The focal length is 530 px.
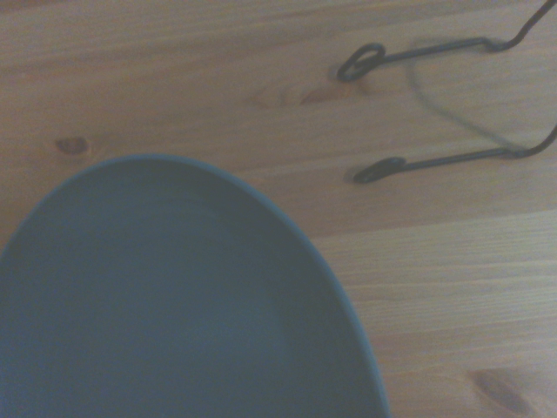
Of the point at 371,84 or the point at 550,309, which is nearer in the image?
the point at 550,309

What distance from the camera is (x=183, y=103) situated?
0.384 m

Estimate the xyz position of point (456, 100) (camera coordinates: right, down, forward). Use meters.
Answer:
(0.122, -0.078, 0.360)

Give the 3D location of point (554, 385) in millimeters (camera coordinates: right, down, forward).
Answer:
(171, 104, 325)

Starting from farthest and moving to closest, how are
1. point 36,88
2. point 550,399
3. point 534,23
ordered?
point 36,88, point 534,23, point 550,399

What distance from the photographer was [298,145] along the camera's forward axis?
36.8 cm

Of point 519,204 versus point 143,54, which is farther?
point 143,54

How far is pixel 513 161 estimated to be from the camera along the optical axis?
1.141 ft

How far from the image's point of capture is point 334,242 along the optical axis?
13.93 inches

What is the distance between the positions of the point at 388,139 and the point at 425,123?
2.7 centimetres

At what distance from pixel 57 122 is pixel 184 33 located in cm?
11.5

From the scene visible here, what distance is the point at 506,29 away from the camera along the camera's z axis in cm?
36.4

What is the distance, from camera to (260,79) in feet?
1.247

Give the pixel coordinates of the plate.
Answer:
[174,304]

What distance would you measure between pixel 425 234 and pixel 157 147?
0.643 ft

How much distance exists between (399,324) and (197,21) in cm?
26.0

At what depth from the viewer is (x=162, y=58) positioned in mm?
393

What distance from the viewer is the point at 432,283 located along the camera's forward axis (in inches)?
13.49

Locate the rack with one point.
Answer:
(444, 48)
